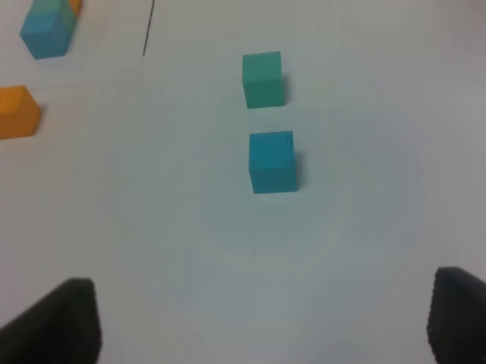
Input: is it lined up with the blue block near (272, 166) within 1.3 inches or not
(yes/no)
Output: no
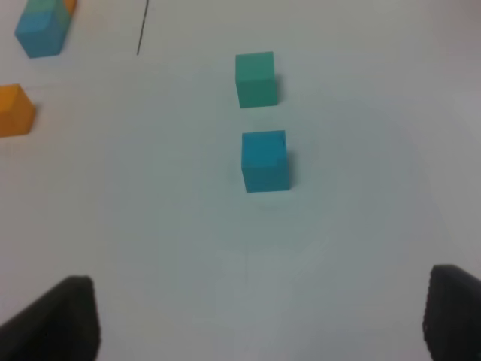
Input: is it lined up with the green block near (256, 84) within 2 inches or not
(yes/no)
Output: yes
